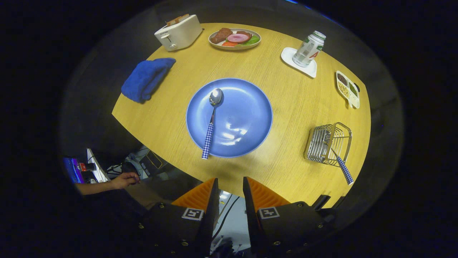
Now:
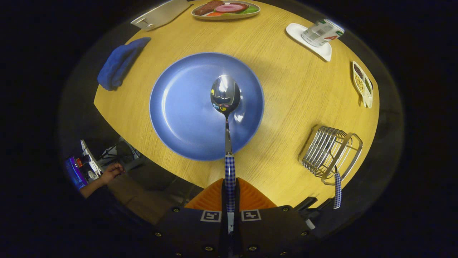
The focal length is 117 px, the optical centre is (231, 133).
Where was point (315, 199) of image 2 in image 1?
[328, 196]
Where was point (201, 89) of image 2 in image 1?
[226, 106]
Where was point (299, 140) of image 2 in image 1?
[301, 141]
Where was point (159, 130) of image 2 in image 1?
[192, 136]
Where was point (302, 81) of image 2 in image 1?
[296, 97]
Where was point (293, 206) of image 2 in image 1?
[308, 204]
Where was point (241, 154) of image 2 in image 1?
[258, 155]
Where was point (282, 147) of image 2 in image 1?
[290, 147]
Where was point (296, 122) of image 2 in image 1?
[297, 127]
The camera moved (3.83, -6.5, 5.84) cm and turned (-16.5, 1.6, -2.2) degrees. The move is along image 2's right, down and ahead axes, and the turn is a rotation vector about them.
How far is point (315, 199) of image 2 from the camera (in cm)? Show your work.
Match in image 1: (328, 196)
Lens distortion: too large to triangulate
Estimated depth ≈ 25.2 cm
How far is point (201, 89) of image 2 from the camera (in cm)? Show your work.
Match in image 1: (226, 106)
Lens distortion: too large to triangulate
Estimated depth ≈ 19.5 cm
